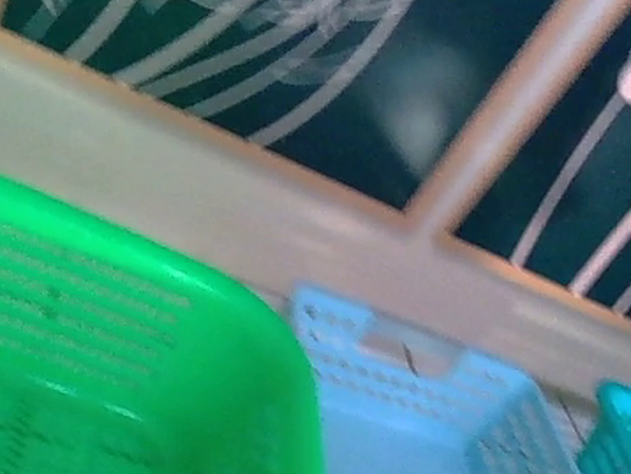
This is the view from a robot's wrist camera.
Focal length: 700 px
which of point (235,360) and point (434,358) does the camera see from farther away point (434,358)
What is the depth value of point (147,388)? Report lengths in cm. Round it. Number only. 39
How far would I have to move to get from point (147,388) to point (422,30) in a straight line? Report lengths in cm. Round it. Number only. 29
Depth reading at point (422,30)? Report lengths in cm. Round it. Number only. 47
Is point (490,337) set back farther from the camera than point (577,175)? Yes.
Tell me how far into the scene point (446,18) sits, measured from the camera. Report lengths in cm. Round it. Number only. 47
